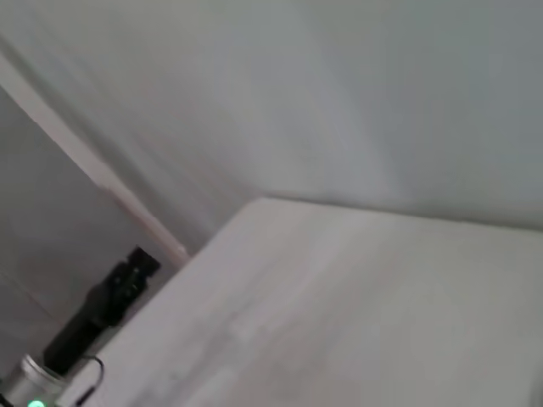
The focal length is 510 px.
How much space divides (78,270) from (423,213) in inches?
57.79

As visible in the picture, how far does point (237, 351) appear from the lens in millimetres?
632

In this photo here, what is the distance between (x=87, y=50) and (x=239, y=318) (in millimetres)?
638

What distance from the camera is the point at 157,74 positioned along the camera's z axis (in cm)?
86.2

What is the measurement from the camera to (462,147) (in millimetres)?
493

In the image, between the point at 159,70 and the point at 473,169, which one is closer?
the point at 473,169

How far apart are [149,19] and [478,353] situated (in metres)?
0.605

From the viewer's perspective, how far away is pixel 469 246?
0.528 meters

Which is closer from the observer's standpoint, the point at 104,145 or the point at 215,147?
the point at 215,147

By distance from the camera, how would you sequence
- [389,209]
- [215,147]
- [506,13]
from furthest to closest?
[215,147]
[389,209]
[506,13]

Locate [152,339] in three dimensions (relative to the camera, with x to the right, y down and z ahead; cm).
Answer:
(-19.1, 20.6, 79.0)

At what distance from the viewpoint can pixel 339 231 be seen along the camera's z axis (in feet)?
2.295

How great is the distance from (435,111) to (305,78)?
163mm

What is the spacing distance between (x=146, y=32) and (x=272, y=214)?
0.345m

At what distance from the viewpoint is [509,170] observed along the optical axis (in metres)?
0.472

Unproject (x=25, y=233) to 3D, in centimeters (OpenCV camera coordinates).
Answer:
(-82.4, 9.5, 170.0)

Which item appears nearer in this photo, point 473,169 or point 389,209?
point 473,169

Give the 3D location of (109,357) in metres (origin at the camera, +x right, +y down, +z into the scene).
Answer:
(-0.269, 0.246, 0.834)

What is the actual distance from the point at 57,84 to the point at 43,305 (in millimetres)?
800

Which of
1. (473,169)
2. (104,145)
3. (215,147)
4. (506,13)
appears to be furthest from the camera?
(104,145)

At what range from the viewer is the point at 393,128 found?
1.782 feet

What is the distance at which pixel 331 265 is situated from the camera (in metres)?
0.649

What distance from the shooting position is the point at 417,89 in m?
0.475
